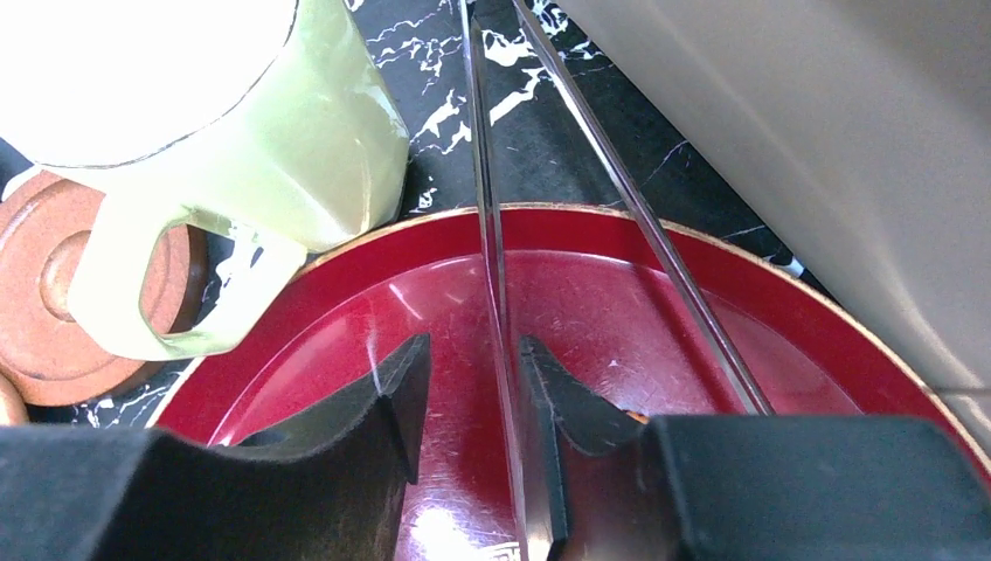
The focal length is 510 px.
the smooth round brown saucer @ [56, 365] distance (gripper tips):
18.6 cm.
